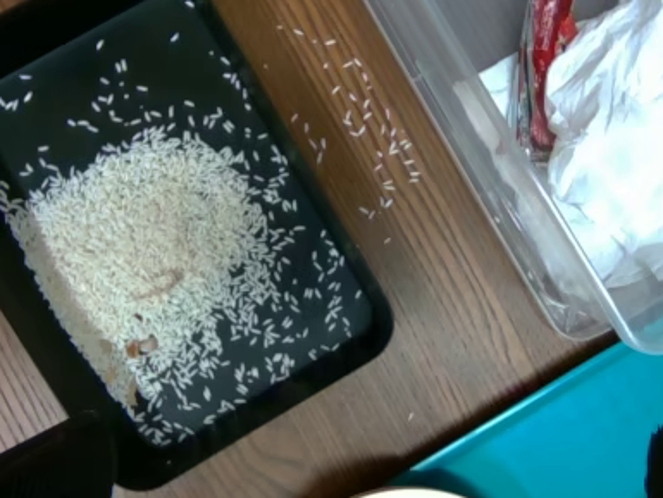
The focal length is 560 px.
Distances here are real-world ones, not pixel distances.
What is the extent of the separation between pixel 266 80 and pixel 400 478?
10.58 inches

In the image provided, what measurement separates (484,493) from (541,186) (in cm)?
21.4

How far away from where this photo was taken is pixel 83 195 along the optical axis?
0.359 m

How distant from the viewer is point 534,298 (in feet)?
1.180

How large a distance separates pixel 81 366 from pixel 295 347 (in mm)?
130

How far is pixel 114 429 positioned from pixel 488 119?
291 mm

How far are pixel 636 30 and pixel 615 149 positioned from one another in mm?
70

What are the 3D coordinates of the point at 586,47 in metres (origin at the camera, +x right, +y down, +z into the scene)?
(0.153, -0.121, 0.321)

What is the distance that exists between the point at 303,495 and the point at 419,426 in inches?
3.39

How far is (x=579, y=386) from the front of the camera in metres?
0.358

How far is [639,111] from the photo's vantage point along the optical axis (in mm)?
309

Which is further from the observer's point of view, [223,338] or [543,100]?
[223,338]

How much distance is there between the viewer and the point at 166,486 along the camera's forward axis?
36.4 cm

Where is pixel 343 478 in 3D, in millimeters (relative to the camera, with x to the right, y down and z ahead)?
(8, 148, 362)

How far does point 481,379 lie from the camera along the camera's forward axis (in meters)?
0.361

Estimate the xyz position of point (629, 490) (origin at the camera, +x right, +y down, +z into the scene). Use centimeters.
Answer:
(20.1, 16.3, 35.9)

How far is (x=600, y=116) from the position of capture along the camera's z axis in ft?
1.011

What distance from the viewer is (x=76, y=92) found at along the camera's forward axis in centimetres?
35.8

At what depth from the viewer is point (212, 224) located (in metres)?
0.358

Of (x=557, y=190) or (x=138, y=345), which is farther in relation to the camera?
(x=138, y=345)
